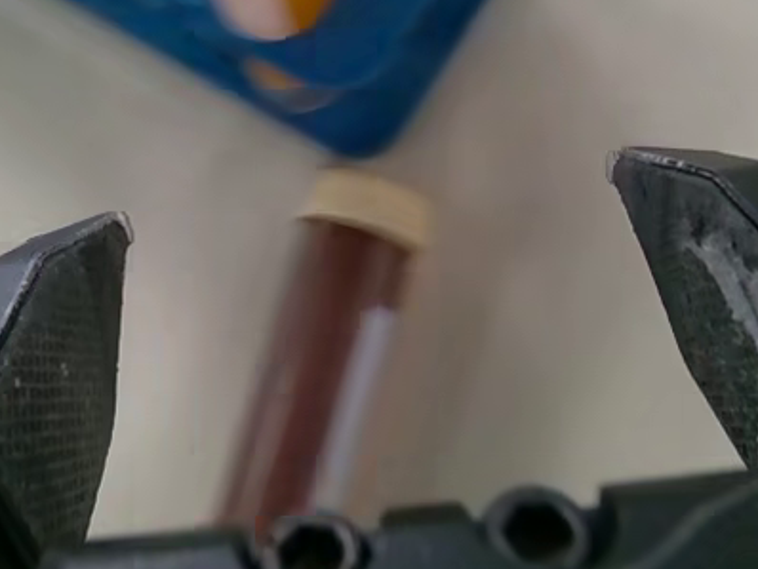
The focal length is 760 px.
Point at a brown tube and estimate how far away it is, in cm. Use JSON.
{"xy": [326, 354], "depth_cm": 17.7}
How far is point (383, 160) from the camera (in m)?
0.211
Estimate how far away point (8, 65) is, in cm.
23.5
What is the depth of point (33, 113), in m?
0.229
